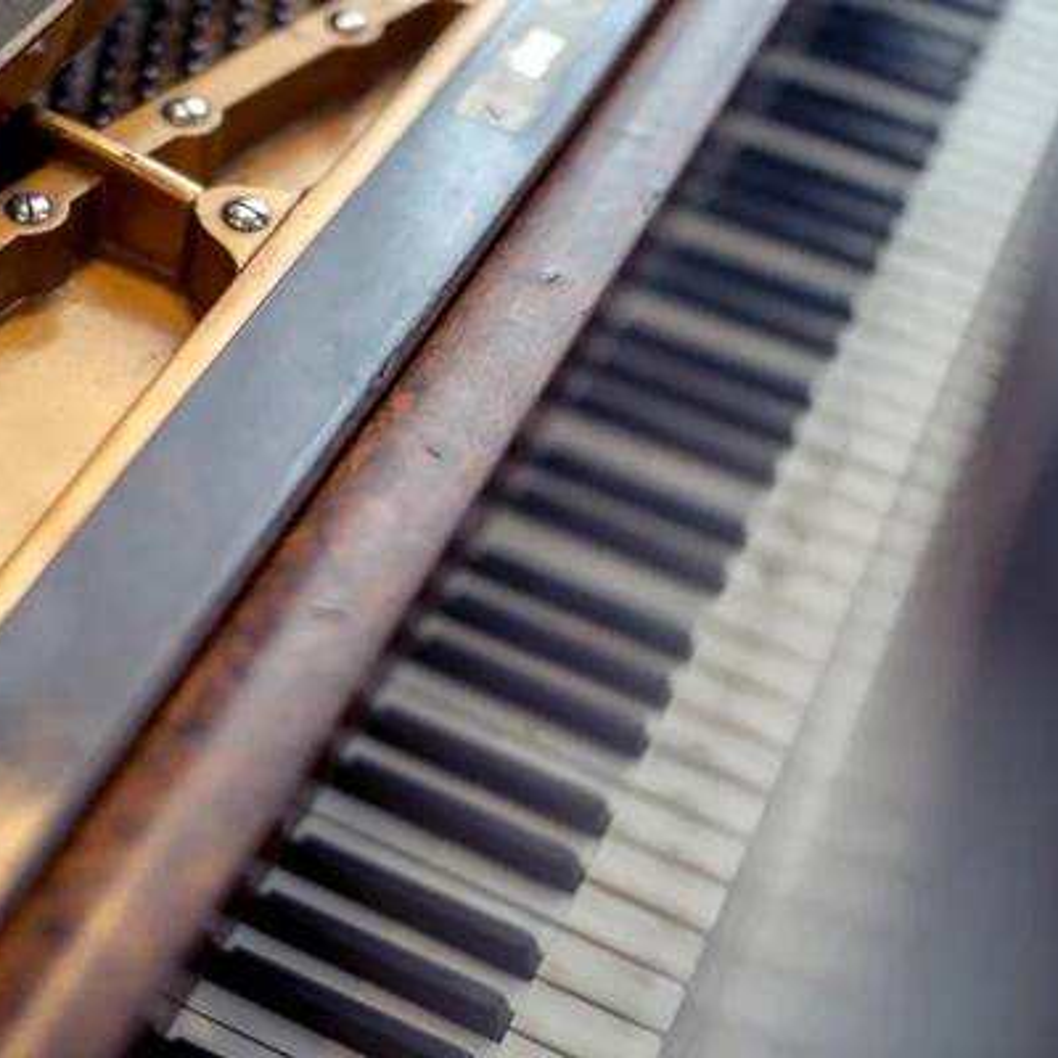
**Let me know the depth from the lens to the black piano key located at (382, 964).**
79 centimeters.

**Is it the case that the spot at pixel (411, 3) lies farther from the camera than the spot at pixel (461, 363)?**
Yes.

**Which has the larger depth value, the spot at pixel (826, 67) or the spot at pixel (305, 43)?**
The spot at pixel (826, 67).

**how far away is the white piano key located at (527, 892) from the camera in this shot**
82 centimeters.

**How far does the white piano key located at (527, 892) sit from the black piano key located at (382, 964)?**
6 centimeters.

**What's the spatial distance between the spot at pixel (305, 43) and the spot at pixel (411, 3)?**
4 centimeters.

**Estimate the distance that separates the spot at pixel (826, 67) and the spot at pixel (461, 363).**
37 centimeters.

